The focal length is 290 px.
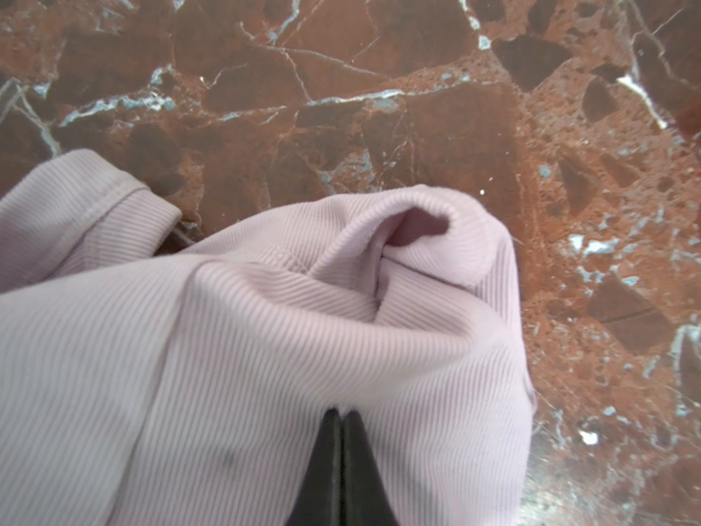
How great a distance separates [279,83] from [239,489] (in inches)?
5.80

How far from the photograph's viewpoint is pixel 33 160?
13.5cm

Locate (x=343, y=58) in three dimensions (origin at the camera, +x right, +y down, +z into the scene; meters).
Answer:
(-0.003, -0.086, 0.132)

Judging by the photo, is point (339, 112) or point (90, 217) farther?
point (339, 112)

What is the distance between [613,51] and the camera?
0.417ft

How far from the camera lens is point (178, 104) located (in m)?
0.134

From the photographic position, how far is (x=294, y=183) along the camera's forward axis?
0.130m

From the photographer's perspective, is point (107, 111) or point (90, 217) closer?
point (90, 217)

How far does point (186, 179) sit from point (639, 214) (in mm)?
194

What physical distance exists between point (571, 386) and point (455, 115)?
0.115 meters

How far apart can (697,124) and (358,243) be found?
152mm

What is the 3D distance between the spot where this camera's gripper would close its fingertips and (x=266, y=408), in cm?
2.6

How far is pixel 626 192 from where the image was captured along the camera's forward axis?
0.123 meters

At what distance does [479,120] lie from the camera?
128mm

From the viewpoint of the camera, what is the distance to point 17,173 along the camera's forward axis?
13.5cm

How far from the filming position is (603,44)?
0.418ft

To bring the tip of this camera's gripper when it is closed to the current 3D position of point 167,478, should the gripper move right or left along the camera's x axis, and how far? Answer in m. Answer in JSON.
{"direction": "left", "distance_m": 0.055}

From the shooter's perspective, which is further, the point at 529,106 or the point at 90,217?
the point at 529,106

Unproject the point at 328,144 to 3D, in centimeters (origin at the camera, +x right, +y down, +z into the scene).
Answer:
(-1.0, -4.9, 13.0)

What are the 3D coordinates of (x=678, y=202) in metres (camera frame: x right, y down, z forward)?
(0.134, -0.023, 0.122)

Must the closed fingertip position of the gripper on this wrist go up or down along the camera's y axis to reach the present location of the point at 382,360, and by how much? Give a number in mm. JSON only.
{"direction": "up", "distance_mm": 26}

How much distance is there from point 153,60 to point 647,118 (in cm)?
21.9

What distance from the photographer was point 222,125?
133 mm

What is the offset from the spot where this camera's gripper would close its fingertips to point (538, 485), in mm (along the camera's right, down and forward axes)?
(77, 32, 24)

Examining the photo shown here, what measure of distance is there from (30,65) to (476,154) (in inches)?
8.34
